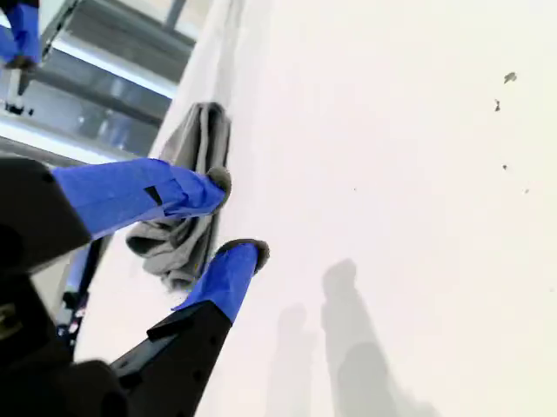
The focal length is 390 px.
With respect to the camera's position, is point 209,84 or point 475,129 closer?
point 475,129

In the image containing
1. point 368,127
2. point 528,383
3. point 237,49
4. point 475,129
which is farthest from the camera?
point 237,49

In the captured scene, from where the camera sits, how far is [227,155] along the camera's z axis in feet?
1.048

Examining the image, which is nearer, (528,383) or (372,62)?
(528,383)

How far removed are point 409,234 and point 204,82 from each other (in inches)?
15.99

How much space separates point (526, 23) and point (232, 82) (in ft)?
0.932

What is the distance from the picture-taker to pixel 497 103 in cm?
11.5

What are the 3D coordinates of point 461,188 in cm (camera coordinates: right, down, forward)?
(5.4, -0.6, 11.8)

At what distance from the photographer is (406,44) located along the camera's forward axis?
0.160 meters

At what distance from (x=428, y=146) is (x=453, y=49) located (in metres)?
0.036

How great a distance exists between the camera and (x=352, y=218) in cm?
15.7

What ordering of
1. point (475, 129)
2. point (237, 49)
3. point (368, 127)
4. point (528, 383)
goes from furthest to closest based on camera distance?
point (237, 49)
point (368, 127)
point (475, 129)
point (528, 383)

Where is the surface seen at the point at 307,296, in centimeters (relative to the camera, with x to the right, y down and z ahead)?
(1.1, 3.8, 16.9)

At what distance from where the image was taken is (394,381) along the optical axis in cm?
11.9

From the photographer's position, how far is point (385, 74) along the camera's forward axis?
167 mm

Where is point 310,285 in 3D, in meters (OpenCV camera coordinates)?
(0.012, 0.033, 0.169)

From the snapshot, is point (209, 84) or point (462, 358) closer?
point (462, 358)

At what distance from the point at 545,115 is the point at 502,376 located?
66mm

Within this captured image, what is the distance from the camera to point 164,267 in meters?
0.291

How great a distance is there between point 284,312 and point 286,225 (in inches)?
1.74

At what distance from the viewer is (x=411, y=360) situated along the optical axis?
116 millimetres

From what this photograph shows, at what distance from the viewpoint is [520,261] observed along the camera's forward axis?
3.84 inches

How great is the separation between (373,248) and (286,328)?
60 mm
